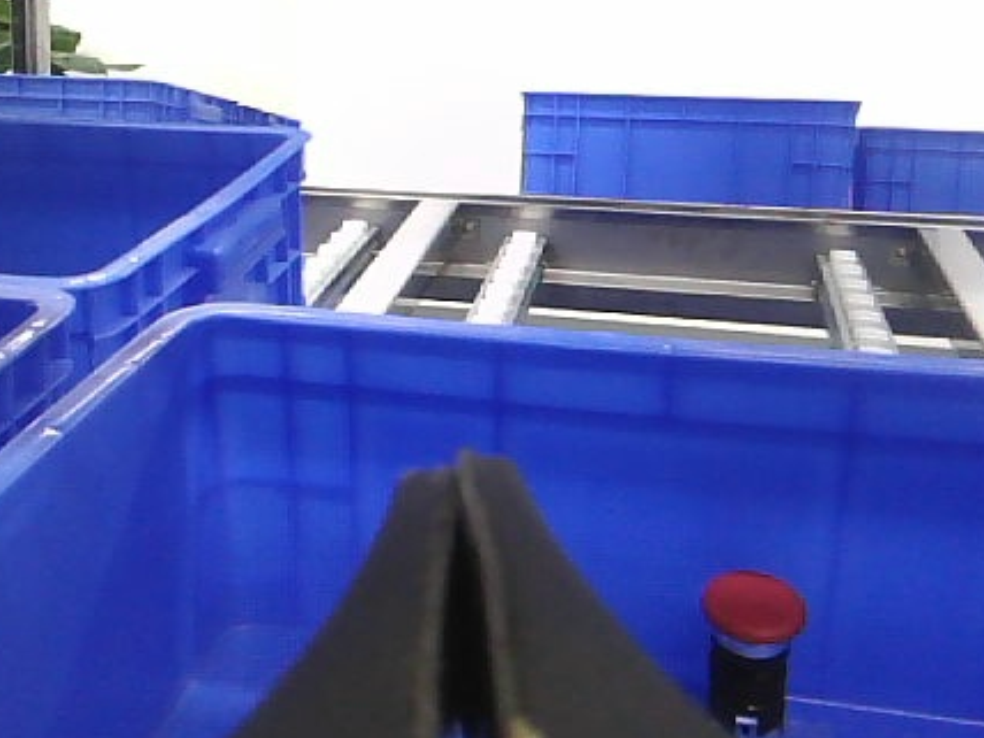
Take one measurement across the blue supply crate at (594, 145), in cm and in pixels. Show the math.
Physical size ≈ 43.4 cm
Edges: (526, 145), (852, 155)
Size in pixels = √((852 − 526)² + (155 − 145)²) = 326 px
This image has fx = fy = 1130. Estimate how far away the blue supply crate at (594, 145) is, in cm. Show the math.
Depth = focal length × physical size ÷ size in pixels = 1130 × 43.4 ÷ 326 = 150.4 cm
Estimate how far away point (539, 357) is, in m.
0.460
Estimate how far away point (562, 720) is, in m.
0.070
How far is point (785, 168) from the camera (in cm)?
152.5
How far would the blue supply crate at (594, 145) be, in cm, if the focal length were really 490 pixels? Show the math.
Depth = focal length × physical size ÷ size in pixels = 490 × 43.4 ÷ 326 = 65.2 cm
